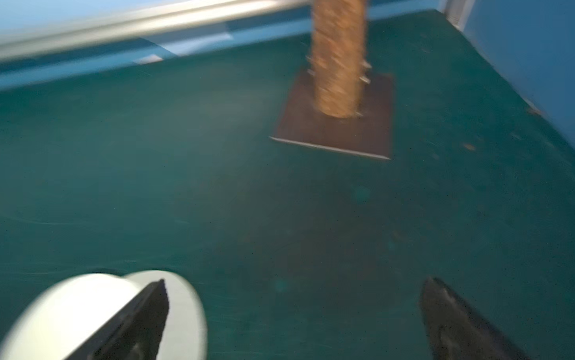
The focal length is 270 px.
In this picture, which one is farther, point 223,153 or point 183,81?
point 183,81

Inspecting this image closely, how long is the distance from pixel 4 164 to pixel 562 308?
0.663m

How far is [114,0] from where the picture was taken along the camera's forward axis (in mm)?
400

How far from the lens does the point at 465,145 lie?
314 mm

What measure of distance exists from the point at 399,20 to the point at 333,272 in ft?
1.435

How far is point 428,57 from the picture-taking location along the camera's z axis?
40.1 centimetres

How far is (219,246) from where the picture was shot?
283mm

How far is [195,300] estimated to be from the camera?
0.846 ft

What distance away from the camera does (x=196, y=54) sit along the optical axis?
478 mm

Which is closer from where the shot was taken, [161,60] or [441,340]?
[441,340]

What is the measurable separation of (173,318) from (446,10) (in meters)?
0.613

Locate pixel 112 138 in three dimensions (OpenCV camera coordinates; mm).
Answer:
(-258, -58, 386)

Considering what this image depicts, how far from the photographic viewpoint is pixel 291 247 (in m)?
0.274

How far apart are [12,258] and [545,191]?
576 mm

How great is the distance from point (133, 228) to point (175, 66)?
291mm

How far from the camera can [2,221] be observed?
32.9 cm

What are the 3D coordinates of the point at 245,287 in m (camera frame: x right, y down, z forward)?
(-0.040, 0.093, 0.260)

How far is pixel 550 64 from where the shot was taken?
32.9 centimetres

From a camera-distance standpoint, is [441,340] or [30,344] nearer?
[441,340]

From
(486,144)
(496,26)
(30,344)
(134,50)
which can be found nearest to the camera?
(30,344)

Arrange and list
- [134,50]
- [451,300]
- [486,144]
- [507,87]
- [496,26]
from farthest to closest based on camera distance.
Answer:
[134,50], [496,26], [507,87], [486,144], [451,300]

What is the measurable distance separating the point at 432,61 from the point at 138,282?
1.551ft

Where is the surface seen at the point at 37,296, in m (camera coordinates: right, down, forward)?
(-0.251, 0.108, 0.276)
